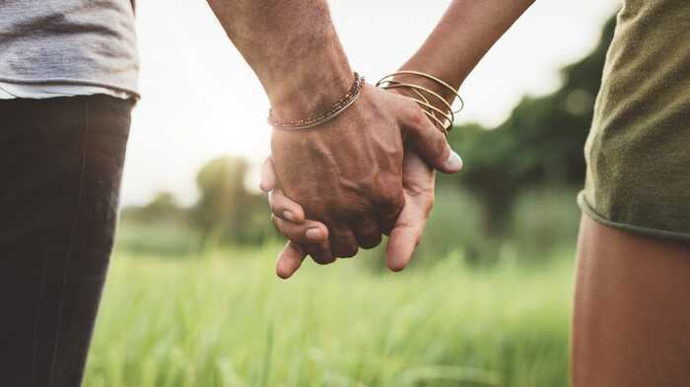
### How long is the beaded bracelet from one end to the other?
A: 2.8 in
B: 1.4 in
A

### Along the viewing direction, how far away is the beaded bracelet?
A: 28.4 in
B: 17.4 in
A

